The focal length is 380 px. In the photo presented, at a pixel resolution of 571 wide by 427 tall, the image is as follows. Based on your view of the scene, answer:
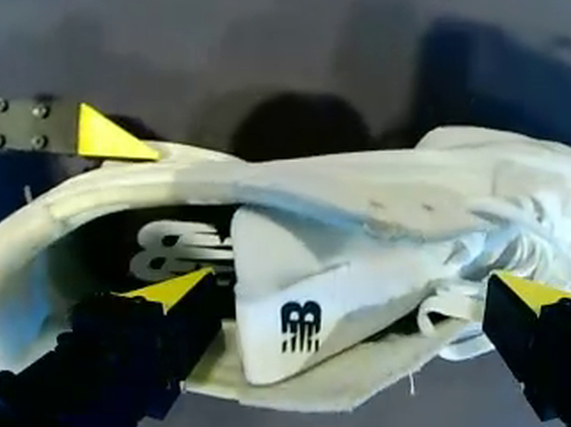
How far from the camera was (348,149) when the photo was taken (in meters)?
0.188

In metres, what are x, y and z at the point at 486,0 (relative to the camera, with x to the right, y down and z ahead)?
(0.120, -0.127, 0.175)

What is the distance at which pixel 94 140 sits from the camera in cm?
13.5

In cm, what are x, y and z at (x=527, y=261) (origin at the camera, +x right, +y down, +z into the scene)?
(9.3, 2.3, 12.5)

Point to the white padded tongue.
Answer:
[291,318]

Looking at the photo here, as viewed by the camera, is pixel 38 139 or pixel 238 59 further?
pixel 238 59

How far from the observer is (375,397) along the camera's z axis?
21.4cm

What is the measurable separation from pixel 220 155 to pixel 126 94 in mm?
62

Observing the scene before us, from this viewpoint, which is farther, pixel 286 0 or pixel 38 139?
pixel 286 0

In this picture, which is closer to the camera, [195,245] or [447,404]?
[195,245]

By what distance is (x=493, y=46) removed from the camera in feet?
0.591

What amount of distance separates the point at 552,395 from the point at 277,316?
70 mm

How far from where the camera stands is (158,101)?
181 millimetres

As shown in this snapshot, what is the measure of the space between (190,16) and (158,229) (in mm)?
111

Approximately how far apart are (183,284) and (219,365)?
0.028 meters

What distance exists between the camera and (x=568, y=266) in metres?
0.134

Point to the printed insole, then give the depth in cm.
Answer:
[183,236], 15.0 cm

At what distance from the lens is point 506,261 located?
123mm

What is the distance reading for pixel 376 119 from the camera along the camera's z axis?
0.609ft
